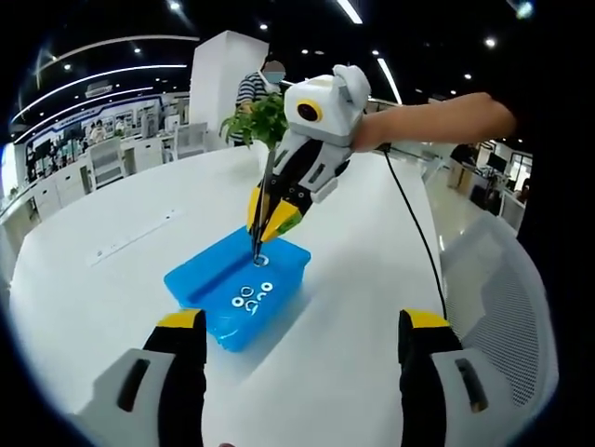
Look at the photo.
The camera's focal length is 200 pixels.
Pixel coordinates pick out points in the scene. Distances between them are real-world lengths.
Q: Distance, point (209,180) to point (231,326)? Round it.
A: around 56 centimeters
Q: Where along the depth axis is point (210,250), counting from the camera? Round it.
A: around 25 centimeters
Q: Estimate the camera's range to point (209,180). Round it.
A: around 63 centimeters
